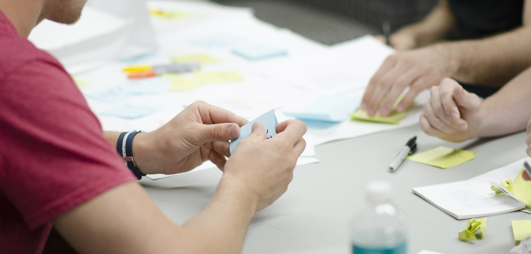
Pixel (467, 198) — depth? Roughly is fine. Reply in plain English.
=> Seen from the camera, pixel (467, 198) lies at a depth of 87 cm.
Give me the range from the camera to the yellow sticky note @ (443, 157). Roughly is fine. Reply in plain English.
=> In this image, the depth of the yellow sticky note @ (443, 157) is roughly 97 cm.
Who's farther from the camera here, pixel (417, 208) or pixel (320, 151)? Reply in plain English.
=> Between pixel (417, 208) and pixel (320, 151), the one lying at greater depth is pixel (320, 151).
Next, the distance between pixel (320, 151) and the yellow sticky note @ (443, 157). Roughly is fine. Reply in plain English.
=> The estimated distance from the yellow sticky note @ (443, 157) to pixel (320, 151) is 16 cm.
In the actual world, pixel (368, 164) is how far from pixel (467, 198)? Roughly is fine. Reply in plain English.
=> The Euclidean distance from pixel (368, 164) to pixel (467, 198) measures 14 cm.
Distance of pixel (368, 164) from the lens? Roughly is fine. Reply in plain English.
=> The camera is separated from pixel (368, 164) by 96 cm.
